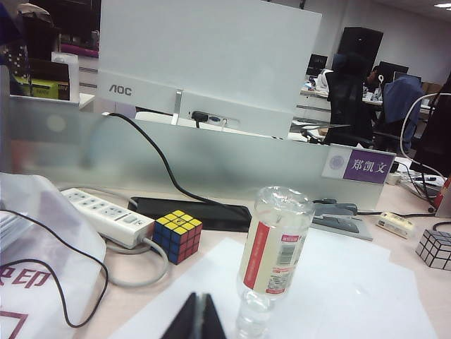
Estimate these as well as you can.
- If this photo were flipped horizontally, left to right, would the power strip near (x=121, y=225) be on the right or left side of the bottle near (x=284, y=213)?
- right
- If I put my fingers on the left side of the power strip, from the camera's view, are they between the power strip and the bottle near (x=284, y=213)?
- no
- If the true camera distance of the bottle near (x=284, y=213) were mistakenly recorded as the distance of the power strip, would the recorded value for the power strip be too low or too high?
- too low
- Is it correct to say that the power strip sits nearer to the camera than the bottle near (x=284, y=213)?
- no
